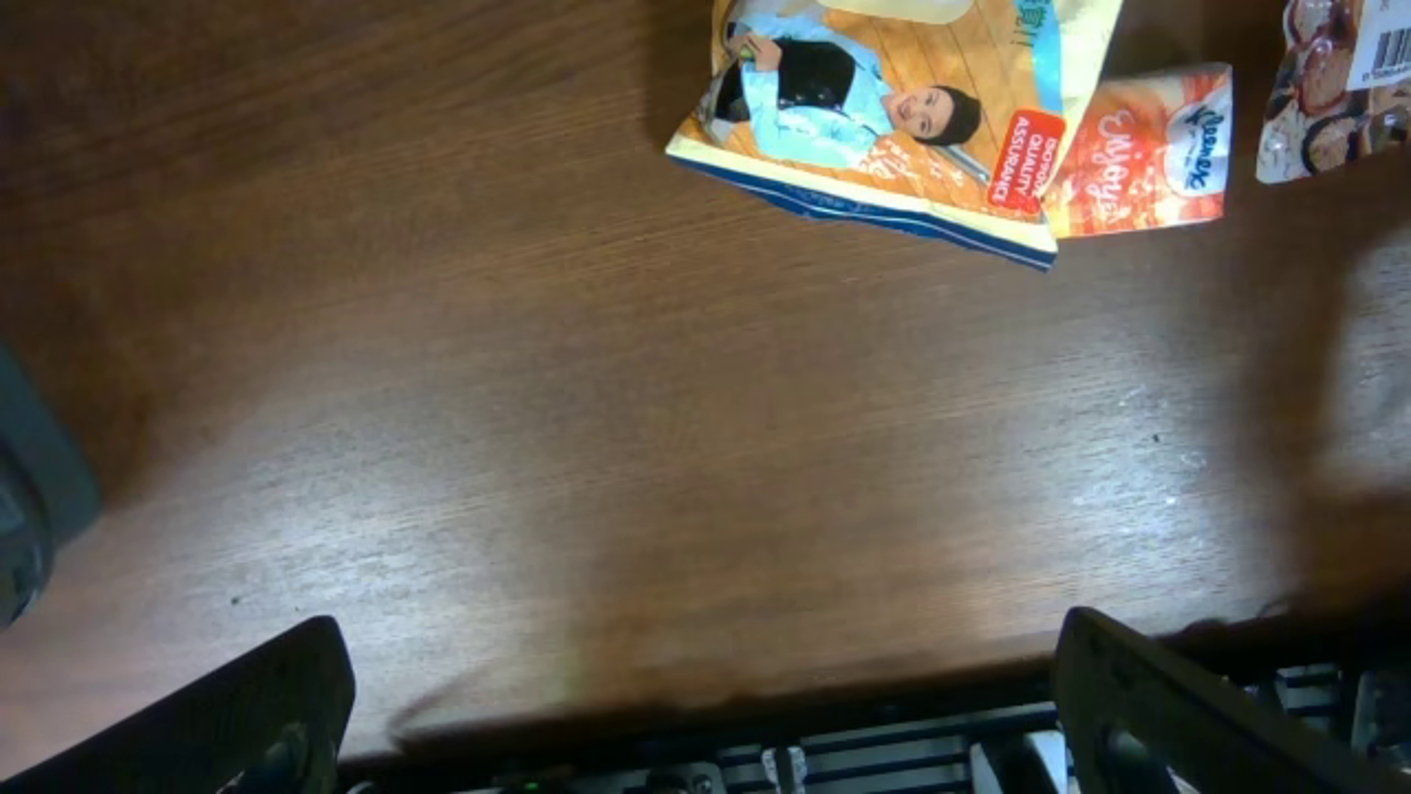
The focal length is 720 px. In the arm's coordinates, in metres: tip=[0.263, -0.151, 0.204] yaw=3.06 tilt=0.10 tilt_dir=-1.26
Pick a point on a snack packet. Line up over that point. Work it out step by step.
Snack packet: at (885, 117)
Going straight down, the gripper lands at: (726, 296)
Offset right in the picture: about 0.048 m
Offset up in the picture: about 0.069 m
Picture right, in the arm's axes = (cos(yaw), sin(yaw)) = (cos(3.06), sin(3.06)) = (-0.997, 0.082)
Picture up, in the arm's axes = (-sin(yaw), cos(yaw)) = (-0.082, -0.997)
Move = offset right * picture right + offset up * picture up = 0.048 * (-0.997, 0.082) + 0.069 * (-0.082, -0.997) = (-0.054, -0.065) m
Goal = tip + move = (0.263, -0.151) + (-0.054, -0.065) = (0.209, -0.216) m
Length of the move = sqrt((-0.054)^2 + (-0.065)^2) = 0.085 m
Lined up already (within 0.02 m)? 0.085 >= 0.02, so no
